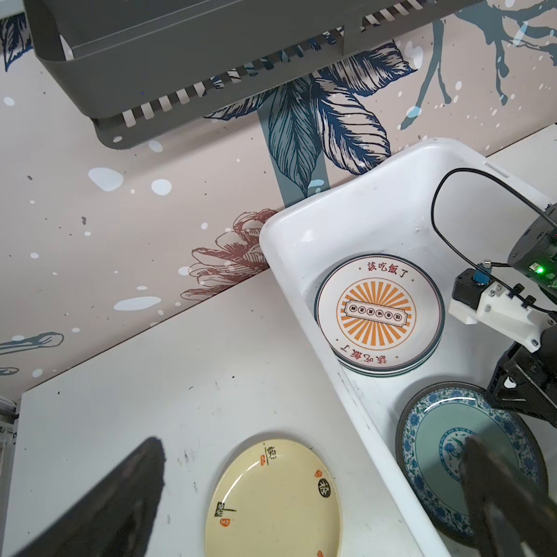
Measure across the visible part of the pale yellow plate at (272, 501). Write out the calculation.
Real size: about 14.7 cm
Opposite edges: (211, 497), (338, 497)
Size in the image = 338 - 211 = 127 px
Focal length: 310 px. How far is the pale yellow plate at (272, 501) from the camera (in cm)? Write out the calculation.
Distance from the camera = focal length * real size / size in the image = 310 * 14.7 / 127 = 35.9 cm
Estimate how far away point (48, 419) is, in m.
0.47
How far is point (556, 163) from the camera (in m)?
0.60
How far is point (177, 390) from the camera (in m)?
0.46
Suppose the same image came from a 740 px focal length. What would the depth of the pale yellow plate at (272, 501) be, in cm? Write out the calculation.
Distance from the camera = focal length * real size / size in the image = 740 * 14.7 / 127 = 85.7 cm
